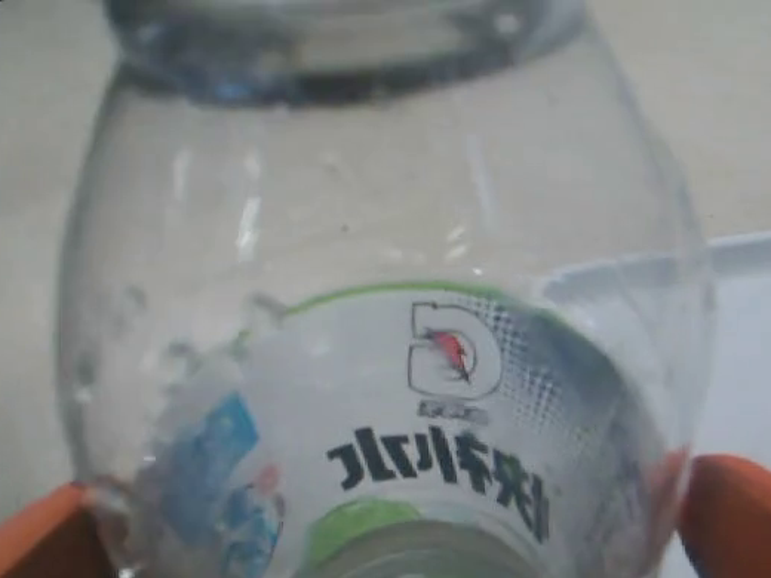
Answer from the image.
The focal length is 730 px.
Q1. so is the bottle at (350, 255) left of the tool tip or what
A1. yes

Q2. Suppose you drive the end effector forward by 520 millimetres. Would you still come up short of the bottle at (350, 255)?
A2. no

